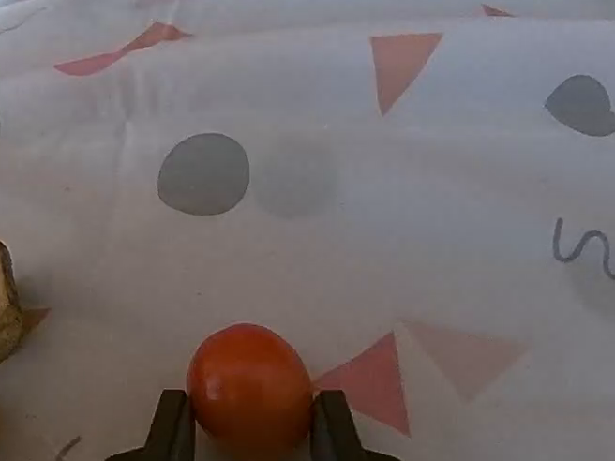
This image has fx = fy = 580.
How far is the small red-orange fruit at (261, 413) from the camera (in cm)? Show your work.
Physical span ≈ 3.0 cm
Endpoints: (220, 331), (284, 459)
Apparent span = √((284 − 220)² + (459 − 331)²) = 143 px
Depth = focal length × physical span / apparent span = 580 × 3.0 / 143 = 12.2 cm
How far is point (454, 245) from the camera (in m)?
0.15
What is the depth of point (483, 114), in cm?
18.3
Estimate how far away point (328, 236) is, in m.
0.16
